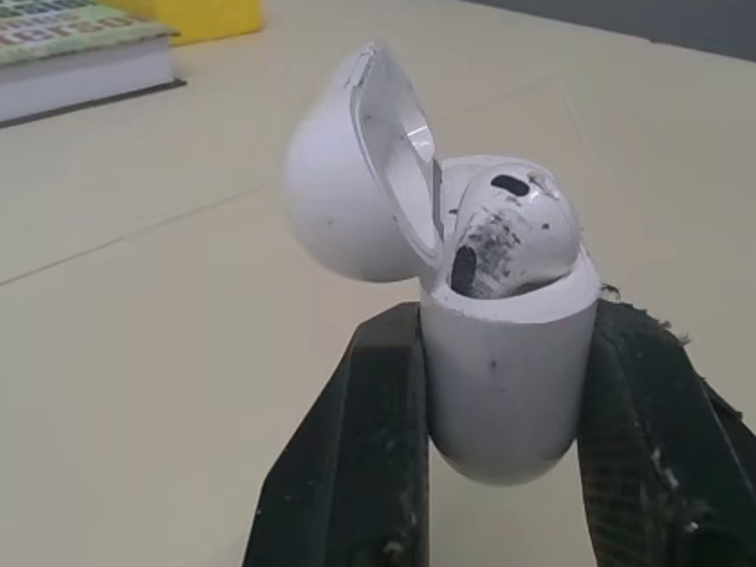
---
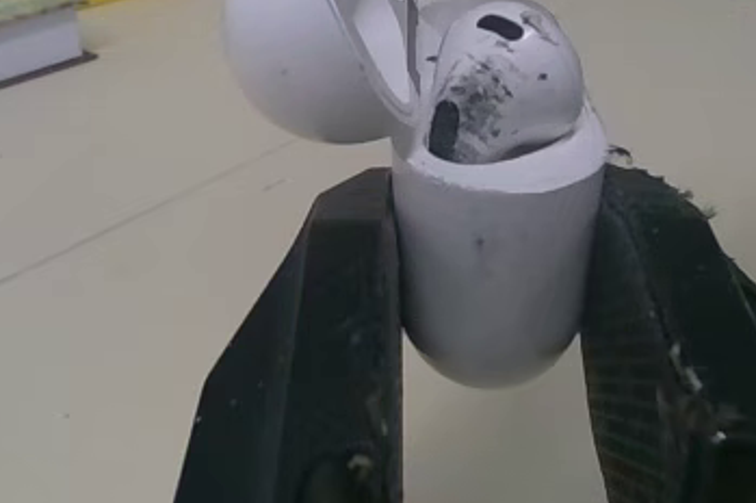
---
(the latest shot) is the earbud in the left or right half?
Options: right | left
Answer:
right
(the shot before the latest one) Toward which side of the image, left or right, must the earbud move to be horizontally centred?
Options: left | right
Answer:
left
